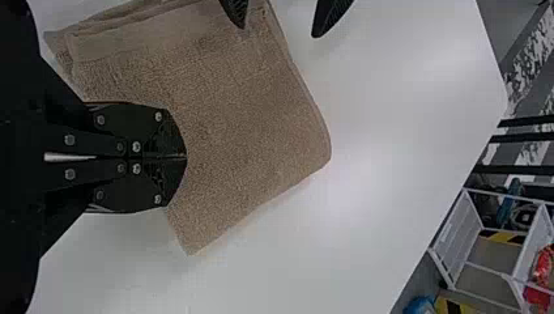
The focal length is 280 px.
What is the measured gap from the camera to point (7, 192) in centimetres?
9.2

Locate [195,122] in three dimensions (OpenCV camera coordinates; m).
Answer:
(-0.072, -0.028, 0.237)

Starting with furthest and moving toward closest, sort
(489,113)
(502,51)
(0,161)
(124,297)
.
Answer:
(502,51), (489,113), (124,297), (0,161)

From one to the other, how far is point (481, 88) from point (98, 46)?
0.645 m

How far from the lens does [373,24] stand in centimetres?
39.8

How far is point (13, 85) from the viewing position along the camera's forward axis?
9.5cm

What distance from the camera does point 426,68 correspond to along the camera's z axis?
18.32 inches

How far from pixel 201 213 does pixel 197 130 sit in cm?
7.0

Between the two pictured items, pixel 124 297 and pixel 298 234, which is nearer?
pixel 124 297

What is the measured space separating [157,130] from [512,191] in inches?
110.73

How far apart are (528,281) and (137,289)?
1.948 metres

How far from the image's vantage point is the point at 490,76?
58.3 cm

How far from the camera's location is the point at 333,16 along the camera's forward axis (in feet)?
0.929

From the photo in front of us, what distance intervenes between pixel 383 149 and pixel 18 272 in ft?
1.290

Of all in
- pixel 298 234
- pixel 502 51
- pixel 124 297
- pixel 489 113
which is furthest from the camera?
pixel 502 51

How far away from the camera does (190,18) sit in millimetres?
237

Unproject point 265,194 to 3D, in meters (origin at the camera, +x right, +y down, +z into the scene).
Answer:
(-0.014, 0.036, 0.266)

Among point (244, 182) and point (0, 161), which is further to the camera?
point (244, 182)

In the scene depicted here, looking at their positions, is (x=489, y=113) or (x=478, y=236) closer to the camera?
(x=489, y=113)

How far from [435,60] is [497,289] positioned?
189.1cm

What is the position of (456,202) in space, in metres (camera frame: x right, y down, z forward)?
(1.200, 0.317, 1.926)

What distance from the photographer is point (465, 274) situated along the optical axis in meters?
1.891

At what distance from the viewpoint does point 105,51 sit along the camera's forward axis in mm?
211
